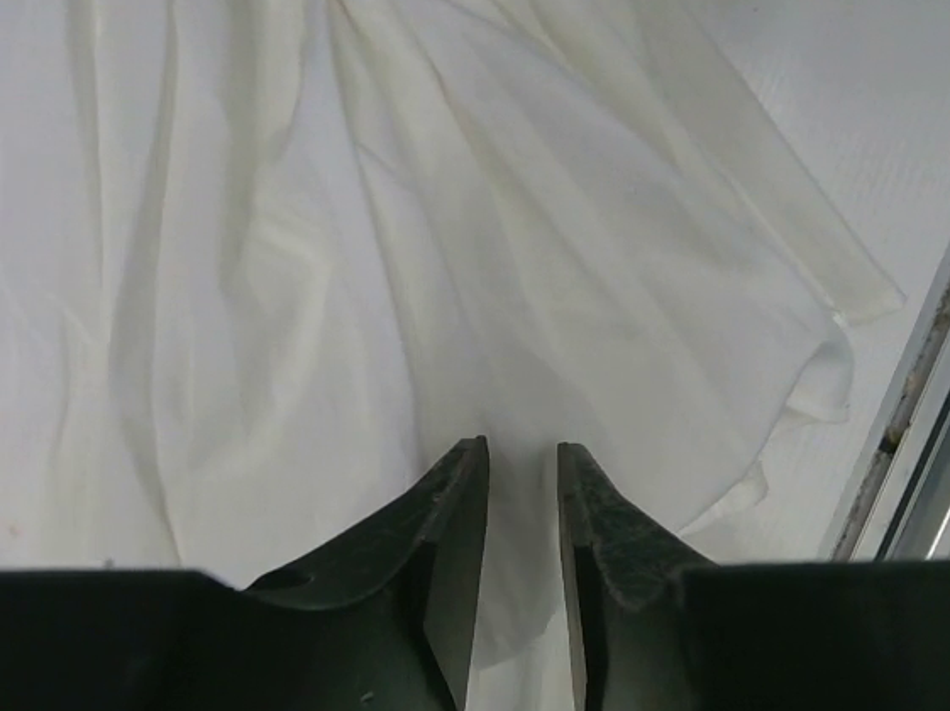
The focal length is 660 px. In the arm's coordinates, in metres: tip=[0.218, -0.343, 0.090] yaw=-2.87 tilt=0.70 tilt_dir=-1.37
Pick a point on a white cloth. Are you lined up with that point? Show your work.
White cloth: at (341, 219)
Going straight down, the gripper lands at: (516, 398)
Offset right in the picture ≈ -0.050 m
Offset up in the picture ≈ 0.054 m
Picture right, in the arm's axes = (cos(yaw), sin(yaw)) = (cos(-2.87), sin(-2.87)) = (-0.963, -0.268)
Picture up, in the arm's axes = (-sin(yaw), cos(yaw)) = (0.268, -0.963)
Move = offset right · picture right + offset up · picture up = -0.050 · (-0.963, -0.268) + 0.054 · (0.268, -0.963) = (0.063, -0.039) m
Target = tip + move = (0.218, -0.343) + (0.063, -0.039) = (0.281, -0.382) m
Distance to move = √(0.063² + (-0.039)²) = 0.074 m
Lined up (within 0.02 m)? 0.074 ≥ 0.02, so no
